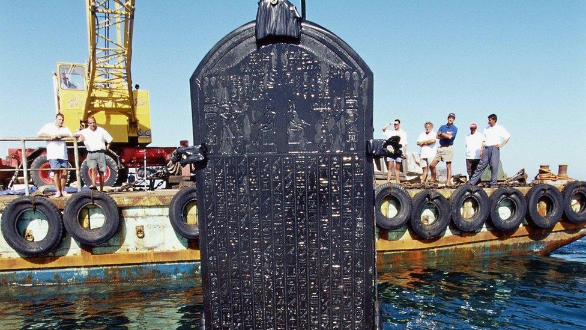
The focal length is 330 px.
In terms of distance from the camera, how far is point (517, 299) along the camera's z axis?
5777mm

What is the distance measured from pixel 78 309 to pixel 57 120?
387cm

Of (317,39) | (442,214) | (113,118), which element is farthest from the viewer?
(113,118)

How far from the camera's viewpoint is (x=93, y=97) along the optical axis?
41.4 feet

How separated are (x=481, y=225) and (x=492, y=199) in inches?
28.7

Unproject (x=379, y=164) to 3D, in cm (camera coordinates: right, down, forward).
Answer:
(327, -2, 1256)

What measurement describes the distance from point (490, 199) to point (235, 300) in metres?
7.61

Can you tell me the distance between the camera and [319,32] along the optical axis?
7.89 ft

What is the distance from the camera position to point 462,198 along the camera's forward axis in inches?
312

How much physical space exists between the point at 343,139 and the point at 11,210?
715 centimetres

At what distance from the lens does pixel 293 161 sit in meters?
2.51

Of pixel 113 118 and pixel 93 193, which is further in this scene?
pixel 113 118

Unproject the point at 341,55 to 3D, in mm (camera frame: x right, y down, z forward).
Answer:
(350, -795, 2408)

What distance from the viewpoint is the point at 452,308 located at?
5.39 metres

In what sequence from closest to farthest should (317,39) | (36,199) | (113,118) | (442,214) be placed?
(317,39)
(36,199)
(442,214)
(113,118)

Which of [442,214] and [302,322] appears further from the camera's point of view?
[442,214]

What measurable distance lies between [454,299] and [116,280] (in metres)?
6.57

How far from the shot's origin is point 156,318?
17.1ft

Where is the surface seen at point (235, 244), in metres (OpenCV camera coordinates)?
(-0.45, 0.62, 2.60)

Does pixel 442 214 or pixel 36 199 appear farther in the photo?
pixel 442 214

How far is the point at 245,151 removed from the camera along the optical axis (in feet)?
8.29

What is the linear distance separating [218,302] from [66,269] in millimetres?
5882

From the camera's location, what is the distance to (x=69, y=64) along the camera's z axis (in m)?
12.7
